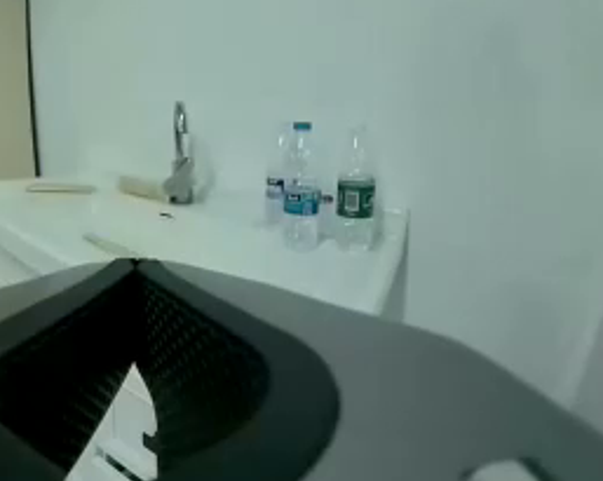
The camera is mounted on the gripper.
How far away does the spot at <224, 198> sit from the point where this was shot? 90.4 centimetres.
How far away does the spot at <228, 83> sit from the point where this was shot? 81.1 centimetres.
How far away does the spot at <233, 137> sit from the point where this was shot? 85.3 centimetres.
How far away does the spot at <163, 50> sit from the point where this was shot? 84.3 centimetres.
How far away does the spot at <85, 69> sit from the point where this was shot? 96.2 centimetres.
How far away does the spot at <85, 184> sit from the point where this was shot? 95.8 centimetres.
